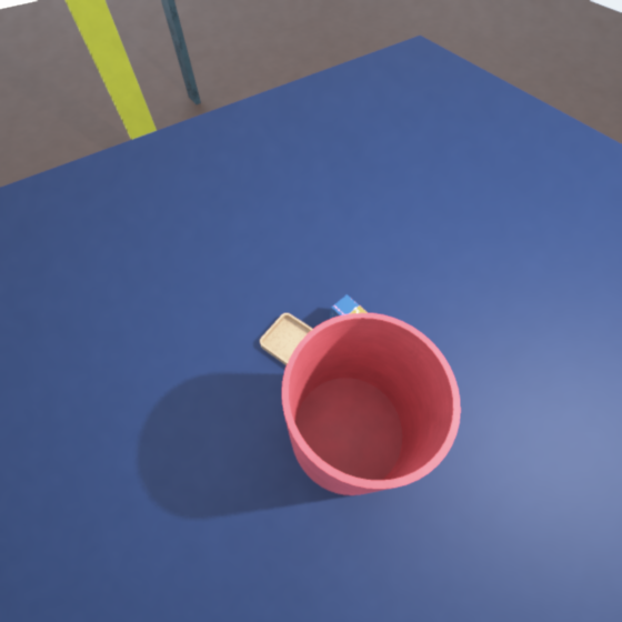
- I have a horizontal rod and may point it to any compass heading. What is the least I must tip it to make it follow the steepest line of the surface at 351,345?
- Around 90 deg.
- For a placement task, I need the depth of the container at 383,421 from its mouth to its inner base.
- Around 14.4 cm.
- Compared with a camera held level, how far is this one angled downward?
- Around 60 deg.
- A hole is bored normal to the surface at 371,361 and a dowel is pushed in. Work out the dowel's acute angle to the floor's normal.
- Around 90 deg.
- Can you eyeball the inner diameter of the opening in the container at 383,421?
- Around 11.6 cm.
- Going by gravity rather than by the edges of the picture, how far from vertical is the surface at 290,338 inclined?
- Around 90 deg.
